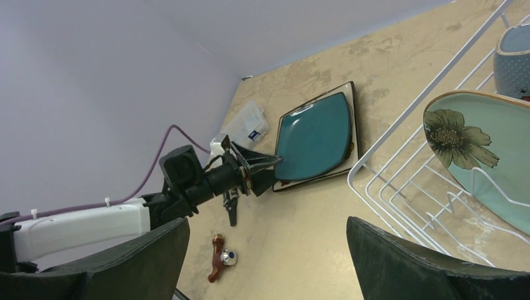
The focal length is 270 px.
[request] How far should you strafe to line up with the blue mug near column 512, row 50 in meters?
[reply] 0.265 m right to line up with the blue mug near column 512, row 50.
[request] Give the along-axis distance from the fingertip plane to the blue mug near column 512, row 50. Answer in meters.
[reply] Still 0.199 m.
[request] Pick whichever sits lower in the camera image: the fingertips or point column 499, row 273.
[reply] Point column 499, row 273 is lower in the camera image.
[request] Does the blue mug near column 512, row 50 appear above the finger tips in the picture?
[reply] Yes.
